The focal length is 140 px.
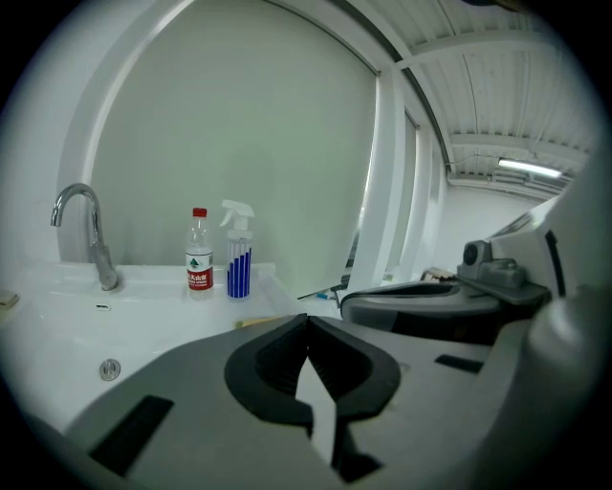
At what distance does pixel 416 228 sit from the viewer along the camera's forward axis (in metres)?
1.544

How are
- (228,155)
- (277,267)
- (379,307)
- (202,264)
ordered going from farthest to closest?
(277,267) → (228,155) → (202,264) → (379,307)

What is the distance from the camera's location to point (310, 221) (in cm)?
81.6

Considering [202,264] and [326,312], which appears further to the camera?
[326,312]

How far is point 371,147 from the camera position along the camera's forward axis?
0.987 meters

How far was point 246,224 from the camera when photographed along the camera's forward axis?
1.063 feet

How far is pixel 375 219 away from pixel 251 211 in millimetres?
932

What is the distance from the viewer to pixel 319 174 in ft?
2.535

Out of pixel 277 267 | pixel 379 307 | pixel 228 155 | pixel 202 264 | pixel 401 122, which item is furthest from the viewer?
pixel 401 122

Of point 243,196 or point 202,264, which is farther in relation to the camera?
point 243,196

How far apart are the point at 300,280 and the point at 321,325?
819 mm

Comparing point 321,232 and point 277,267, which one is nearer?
point 277,267

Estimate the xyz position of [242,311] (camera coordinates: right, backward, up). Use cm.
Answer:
(-14.9, -30.3, -15.7)

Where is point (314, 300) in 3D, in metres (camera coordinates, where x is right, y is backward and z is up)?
(0.051, -0.925, -0.378)

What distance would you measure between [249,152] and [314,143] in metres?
0.369

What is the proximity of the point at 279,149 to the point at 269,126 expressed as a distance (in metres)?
0.120

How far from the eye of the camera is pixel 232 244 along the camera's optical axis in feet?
0.982

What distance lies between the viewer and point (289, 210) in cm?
71.9

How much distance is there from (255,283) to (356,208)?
0.895 meters

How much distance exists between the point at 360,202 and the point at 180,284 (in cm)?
114.8

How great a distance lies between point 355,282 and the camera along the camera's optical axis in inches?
44.19

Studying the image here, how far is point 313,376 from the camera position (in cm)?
17.5

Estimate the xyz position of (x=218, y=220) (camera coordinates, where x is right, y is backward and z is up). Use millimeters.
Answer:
(-361, -536, 98)
